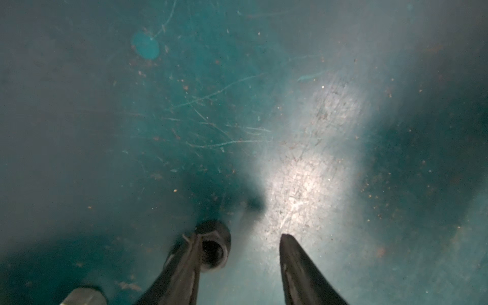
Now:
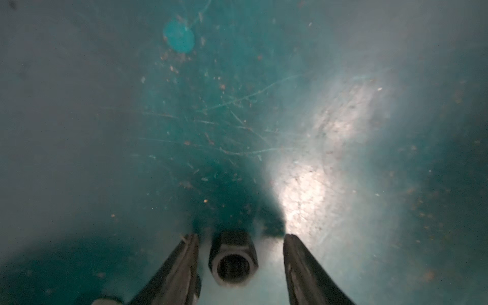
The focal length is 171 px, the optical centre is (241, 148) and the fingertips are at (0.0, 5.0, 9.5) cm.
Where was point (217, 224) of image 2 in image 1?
[187, 211]
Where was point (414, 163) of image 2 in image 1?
[359, 150]
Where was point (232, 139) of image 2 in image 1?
[197, 134]
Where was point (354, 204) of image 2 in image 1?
[309, 188]
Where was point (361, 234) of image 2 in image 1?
[318, 216]
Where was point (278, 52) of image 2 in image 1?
[233, 57]
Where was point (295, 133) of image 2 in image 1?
[252, 127]
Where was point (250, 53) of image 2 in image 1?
[209, 58]
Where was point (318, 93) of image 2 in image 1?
[271, 92]
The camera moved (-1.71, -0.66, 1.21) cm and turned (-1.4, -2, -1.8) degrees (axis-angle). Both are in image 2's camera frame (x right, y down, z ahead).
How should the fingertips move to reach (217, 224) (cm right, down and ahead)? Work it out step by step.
Match in image 1: (187, 211)
Lens distortion: small
Corrected for the turn = (187, 211) rotated by (1.4, 2, 1.8) degrees = (192, 204)
Parallax in x = 192 - 217 = -25 px
Pixels from centre = 192 - 241 = -49 px
Depth = (focal length * move right - pixels from centre * move ahead) / parallax = (171 * (-1.71) - (-49) * 1.21) / (-25) = (-292.41 - (-59.29)) / (-25) = -233.12 / (-25) = 9.3 cm
Right of the camera ~ -1.3 cm
Down from the camera ~ 3.9 cm
From the fingertips = (right, down, depth) - fingertips = (-1.3, 3.9, 9.3) - (0.0, 5.0, 9.5) = (-1.3, -1.1, -0.2) cm
Between the fingers? maybe
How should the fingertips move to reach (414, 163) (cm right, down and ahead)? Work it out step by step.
Match in image 1: (359, 150)
Lens distortion: small
Corrected for the turn = (359, 150) rotated by (1.4, 2, 1.8) degrees = (368, 150)
Parallax in x = 368 - 414 = -46 px
Pixels from centre = 368 - 241 = 127 px
Depth = (focal length * move right - pixels from centre * move ahead) / parallax = (171 * (-1.71) - 127 * 1.21) / (-46) = (-292.41 - 153.67) / (-46) = -446.08 / (-46) = 9.7 cm
Right of the camera = (x - centre x) * depth / focal length = (414 - 241) * 9.7 / 171 = 9.8 cm
Down from the camera = (y - centre y) * depth / focal length = (163 - 148) * 9.7 / 171 = 0.9 cm
From the fingertips = (right, down, depth) - fingertips = (9.8, 0.9, 9.7) - (0.0, 5.0, 9.5) = (9.8, -4.1, 0.2) cm
Between the fingers? no
